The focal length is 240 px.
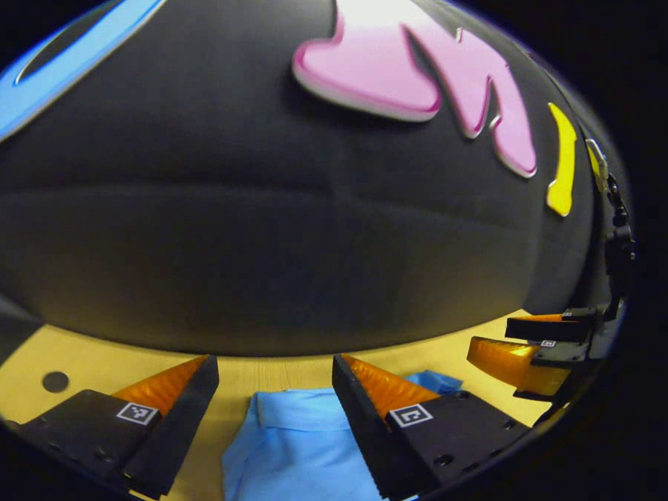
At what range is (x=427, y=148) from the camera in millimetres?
158

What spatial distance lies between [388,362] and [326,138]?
1.017ft

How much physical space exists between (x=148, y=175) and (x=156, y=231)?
4.5 cm

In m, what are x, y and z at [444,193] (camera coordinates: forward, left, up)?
(0.180, -0.094, 0.053)

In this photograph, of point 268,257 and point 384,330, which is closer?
point 268,257

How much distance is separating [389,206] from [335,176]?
48 millimetres

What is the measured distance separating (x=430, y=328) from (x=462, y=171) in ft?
0.804

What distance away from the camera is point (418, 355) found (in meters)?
0.309

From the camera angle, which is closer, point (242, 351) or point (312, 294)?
point (312, 294)

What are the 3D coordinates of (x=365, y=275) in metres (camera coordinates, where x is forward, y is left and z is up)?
(0.200, -0.027, -0.024)

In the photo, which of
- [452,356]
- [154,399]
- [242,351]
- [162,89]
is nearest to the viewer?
[154,399]

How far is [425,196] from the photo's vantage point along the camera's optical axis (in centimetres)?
17.5

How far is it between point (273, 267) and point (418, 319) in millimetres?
205

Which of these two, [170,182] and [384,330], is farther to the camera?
[384,330]

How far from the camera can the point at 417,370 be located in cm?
27.6

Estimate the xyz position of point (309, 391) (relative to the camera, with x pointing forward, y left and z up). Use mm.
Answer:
(246, 20, -195)

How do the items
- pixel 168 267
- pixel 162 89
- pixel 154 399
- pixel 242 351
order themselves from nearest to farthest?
pixel 154 399
pixel 162 89
pixel 168 267
pixel 242 351

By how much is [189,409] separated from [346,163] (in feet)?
0.584

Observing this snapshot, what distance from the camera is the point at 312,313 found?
215 millimetres

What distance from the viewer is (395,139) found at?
0.148 metres

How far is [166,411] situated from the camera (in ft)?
0.178

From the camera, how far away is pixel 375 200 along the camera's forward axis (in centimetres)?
16.4

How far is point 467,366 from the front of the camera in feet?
0.918
